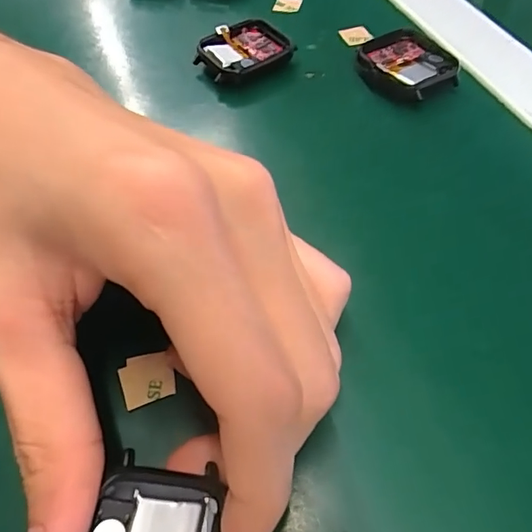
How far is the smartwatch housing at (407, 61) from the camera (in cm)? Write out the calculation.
Opposite edges: (355, 64), (459, 65)
Real span ≈ 5.2 cm
Span in the image = sqrt((459 - 355)^2 + (65 - 64)^2) = 104 px
Focal length ≈ 470 px
Distance = focal length * real span / span in the image = 470 * 5.2 / 104 = 23.5 cm
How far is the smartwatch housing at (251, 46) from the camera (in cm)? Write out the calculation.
Opposite edges: (193, 64), (282, 33)
Real span ≈ 4.9 cm
Span in the image = sqrt((282 - 193)^2 + (64 - 33)^2) = 94 px
Distance = focal length * real span / span in the image = 470 * 4.9 / 94 = 24.5 cm
